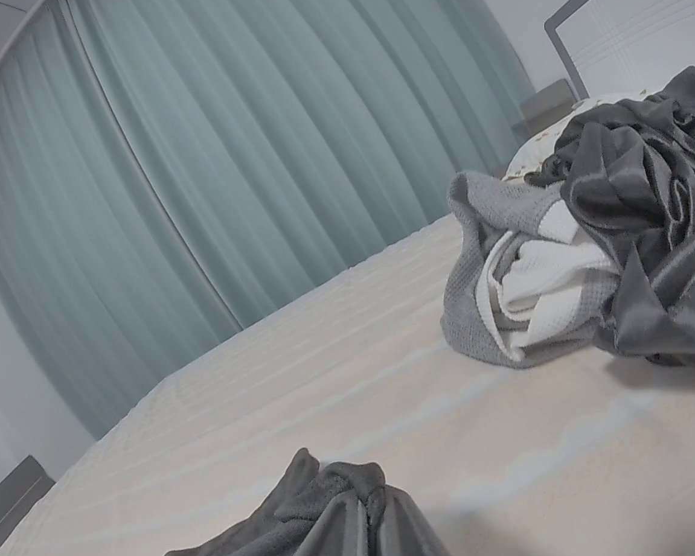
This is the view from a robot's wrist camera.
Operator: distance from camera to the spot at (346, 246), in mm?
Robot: 1368
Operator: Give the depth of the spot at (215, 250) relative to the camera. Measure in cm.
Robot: 140.7
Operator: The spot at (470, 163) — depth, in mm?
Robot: 1299
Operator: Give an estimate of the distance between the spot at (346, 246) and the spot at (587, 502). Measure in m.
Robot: 1.312
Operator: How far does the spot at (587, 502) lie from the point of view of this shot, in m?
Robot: 0.078
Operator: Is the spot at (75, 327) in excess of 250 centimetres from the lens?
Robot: No
